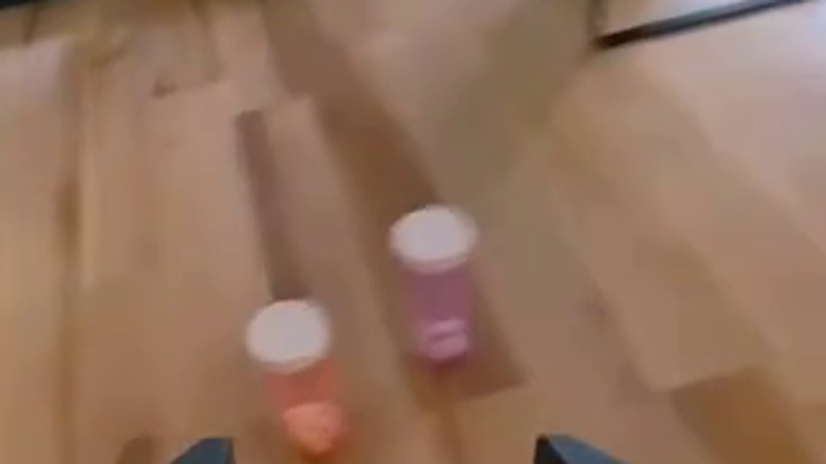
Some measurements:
Measured across, the light pink medicine bottle at column 288, row 329 comes to 2.3 centimeters.
The distance between the lens and the light pink medicine bottle at column 288, row 329 is 27.2 centimeters.
